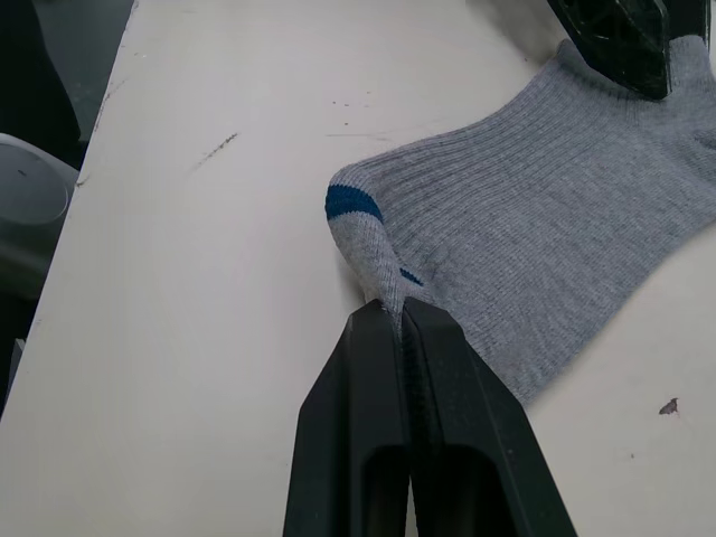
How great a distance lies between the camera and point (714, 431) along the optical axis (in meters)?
0.107

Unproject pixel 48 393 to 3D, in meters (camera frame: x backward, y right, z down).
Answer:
(-0.099, -0.070, 0.028)

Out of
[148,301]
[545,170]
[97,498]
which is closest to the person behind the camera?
[97,498]

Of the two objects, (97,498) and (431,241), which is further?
(431,241)

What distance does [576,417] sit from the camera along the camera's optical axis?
103mm

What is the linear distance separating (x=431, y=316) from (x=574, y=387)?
0.165ft

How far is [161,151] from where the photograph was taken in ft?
0.452

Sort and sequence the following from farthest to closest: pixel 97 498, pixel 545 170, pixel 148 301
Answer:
1. pixel 545 170
2. pixel 148 301
3. pixel 97 498

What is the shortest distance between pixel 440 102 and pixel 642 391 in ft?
0.362

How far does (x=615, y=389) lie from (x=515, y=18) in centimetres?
16.6

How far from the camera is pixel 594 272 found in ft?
0.401

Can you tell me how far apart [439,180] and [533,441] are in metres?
0.087

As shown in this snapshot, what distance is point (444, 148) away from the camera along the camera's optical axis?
0.456 feet

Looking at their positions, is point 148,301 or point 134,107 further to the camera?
point 134,107

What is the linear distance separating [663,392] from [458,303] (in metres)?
0.057

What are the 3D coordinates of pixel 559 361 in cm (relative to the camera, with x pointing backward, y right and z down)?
(-10.8, 5.0, 2.3)

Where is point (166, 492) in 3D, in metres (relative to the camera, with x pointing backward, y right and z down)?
(-0.091, -0.040, 0.047)

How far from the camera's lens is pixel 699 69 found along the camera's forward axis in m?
0.170

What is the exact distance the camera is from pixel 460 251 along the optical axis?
0.118m

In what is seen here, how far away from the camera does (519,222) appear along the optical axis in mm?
128

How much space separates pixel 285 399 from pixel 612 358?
8.3 cm

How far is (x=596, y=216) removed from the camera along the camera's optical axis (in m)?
0.134

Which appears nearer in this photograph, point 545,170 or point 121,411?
point 121,411
